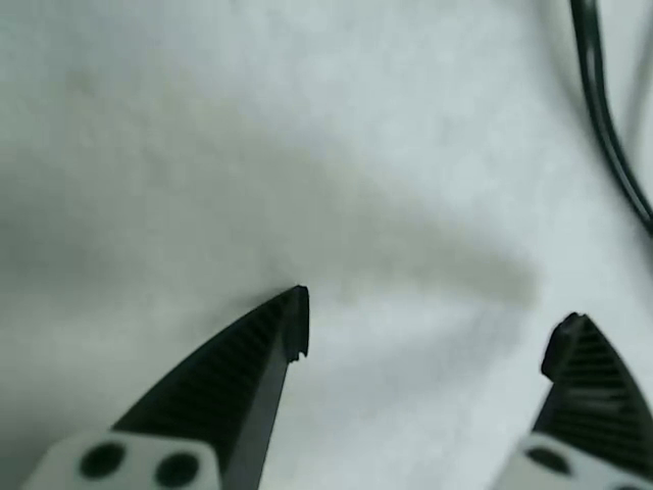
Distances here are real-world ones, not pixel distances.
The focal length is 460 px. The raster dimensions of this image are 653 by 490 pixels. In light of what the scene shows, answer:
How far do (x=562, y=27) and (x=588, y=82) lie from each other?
15 millimetres

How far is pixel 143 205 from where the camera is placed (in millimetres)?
117

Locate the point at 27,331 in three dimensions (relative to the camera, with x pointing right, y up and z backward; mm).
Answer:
(-84, -23, -126)

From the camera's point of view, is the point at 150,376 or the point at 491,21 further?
the point at 150,376

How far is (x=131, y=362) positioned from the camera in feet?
0.430

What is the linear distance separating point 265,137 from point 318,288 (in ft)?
0.140

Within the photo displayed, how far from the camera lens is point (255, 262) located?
124 millimetres

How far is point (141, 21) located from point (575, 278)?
0.130 metres

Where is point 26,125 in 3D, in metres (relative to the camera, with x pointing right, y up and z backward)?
(-0.073, 0.029, -0.110)

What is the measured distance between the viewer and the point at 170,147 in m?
0.113

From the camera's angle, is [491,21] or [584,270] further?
[584,270]

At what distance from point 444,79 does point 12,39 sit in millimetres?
101

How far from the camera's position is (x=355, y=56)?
11.0 centimetres

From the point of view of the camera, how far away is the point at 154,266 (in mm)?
122

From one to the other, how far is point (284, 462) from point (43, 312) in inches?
3.25

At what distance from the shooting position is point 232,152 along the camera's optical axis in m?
0.114

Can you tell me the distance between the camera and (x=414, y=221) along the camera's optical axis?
0.403ft

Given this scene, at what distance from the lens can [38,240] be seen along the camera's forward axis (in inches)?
4.66

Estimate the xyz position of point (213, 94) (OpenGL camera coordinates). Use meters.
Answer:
(-0.029, 0.036, -0.110)
